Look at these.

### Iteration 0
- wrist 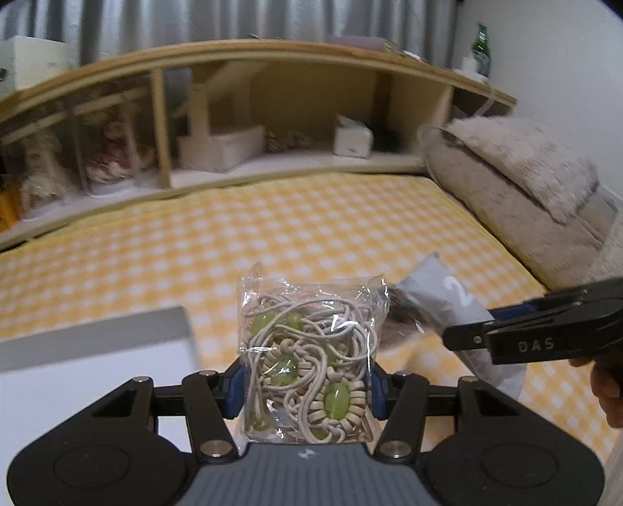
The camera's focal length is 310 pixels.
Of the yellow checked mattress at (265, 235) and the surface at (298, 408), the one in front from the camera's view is the surface at (298, 408).
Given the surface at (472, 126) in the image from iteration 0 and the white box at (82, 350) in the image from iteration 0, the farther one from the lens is the surface at (472, 126) in the image from iteration 0.

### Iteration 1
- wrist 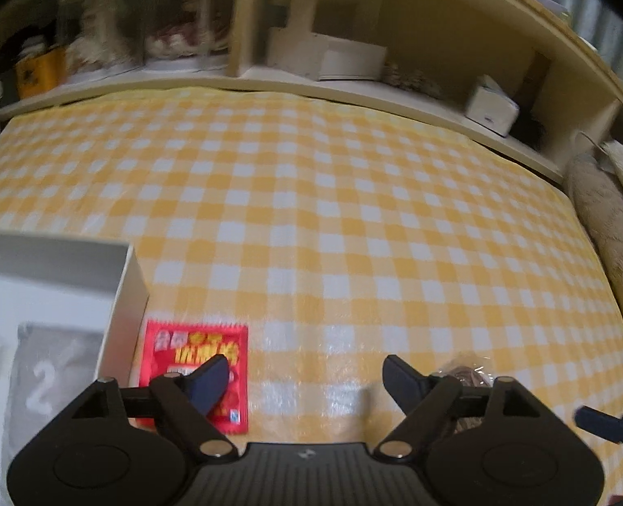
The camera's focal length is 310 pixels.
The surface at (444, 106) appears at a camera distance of 51 centimetres.
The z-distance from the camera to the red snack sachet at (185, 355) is 16 centimetres.
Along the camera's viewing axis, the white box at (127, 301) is 14 centimetres out.
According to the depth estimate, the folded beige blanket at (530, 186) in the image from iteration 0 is 54 centimetres from the camera.
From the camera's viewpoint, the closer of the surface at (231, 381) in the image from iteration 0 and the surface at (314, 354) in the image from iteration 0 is the surface at (231, 381) in the image from iteration 0.
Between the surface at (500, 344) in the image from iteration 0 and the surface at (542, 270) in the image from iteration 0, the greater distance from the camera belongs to the surface at (542, 270) in the image from iteration 0.
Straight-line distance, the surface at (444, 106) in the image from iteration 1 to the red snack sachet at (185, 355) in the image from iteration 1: 59 centimetres.
